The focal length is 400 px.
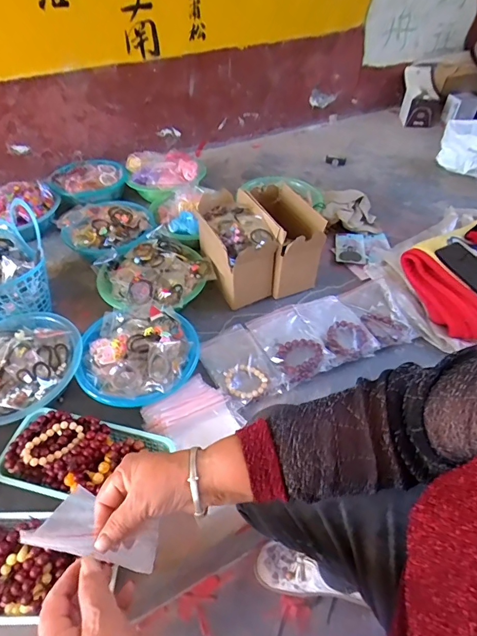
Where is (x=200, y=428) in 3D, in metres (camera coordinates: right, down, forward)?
(-0.067, 0.194, 0.709)

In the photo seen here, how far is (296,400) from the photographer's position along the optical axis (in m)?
0.792

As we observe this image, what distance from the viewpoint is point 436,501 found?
0.304m

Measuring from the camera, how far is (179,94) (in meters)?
1.372

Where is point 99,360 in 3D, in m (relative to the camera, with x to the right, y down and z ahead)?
(-0.253, 0.078, 0.734)

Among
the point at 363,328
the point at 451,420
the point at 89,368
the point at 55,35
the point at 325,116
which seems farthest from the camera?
the point at 325,116

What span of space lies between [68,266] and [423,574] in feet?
3.261

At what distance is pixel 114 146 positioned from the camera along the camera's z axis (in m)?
1.336

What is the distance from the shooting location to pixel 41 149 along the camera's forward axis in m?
1.256

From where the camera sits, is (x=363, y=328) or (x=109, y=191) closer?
(x=363, y=328)

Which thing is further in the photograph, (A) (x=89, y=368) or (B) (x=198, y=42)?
(B) (x=198, y=42)

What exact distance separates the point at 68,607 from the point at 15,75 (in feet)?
4.229

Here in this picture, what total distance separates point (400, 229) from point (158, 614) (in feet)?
3.542

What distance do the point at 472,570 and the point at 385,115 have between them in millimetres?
1877

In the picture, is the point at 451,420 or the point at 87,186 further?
the point at 87,186

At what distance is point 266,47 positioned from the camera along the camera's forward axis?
141.5cm

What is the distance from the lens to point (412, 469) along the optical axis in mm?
370

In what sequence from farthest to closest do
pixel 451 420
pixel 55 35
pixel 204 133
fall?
pixel 204 133
pixel 55 35
pixel 451 420

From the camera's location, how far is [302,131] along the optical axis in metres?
1.636

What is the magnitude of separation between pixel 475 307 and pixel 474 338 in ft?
0.216

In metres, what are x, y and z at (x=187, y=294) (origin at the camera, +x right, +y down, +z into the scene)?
(-0.114, -0.051, 0.895)

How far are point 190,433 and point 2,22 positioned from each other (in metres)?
1.159

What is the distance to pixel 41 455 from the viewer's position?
0.604 meters
